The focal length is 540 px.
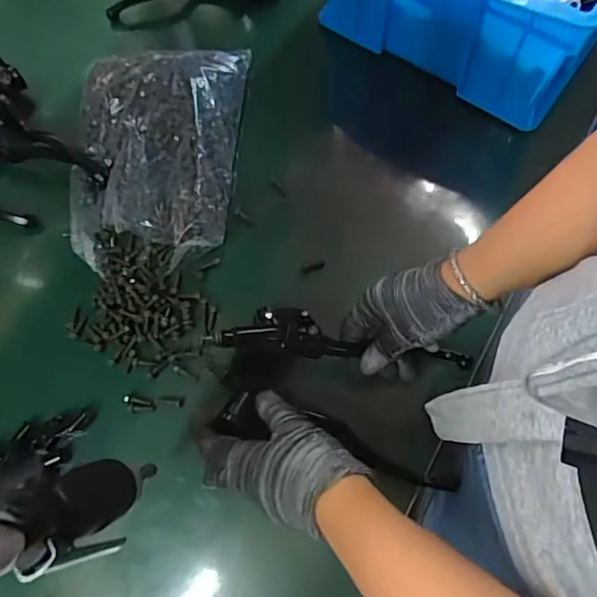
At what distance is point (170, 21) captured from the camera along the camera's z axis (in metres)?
0.697

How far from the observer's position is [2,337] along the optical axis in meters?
1.143

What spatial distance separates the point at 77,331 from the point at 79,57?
1.489 feet

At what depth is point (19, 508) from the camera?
0.255m

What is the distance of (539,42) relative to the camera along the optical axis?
0.518m

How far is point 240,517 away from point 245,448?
0.143 meters

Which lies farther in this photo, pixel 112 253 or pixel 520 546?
pixel 112 253

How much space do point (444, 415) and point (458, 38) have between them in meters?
0.399

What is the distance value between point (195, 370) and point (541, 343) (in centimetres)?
40.8

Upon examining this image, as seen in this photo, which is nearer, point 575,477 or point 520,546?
point 575,477

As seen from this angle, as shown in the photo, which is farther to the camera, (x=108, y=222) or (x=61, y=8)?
(x=61, y=8)

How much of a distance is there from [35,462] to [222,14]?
573 mm

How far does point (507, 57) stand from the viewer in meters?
0.549

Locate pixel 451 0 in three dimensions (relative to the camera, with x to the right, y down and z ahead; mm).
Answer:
(147, -286, 518)

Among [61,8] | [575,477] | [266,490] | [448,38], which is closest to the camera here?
[575,477]

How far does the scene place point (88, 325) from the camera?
56.9 centimetres

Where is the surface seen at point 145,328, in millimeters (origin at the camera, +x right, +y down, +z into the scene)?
(-157, 31, 557)

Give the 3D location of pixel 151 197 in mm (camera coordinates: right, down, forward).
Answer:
(-161, -110, 590)

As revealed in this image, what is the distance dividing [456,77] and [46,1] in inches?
22.68

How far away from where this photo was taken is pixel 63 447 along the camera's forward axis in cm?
53.6

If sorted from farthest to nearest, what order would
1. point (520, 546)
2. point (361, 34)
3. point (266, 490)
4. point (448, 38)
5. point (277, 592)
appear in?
point (361, 34), point (448, 38), point (277, 592), point (266, 490), point (520, 546)

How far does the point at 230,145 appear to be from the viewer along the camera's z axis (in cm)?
61.5

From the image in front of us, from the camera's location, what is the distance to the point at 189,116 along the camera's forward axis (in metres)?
0.599
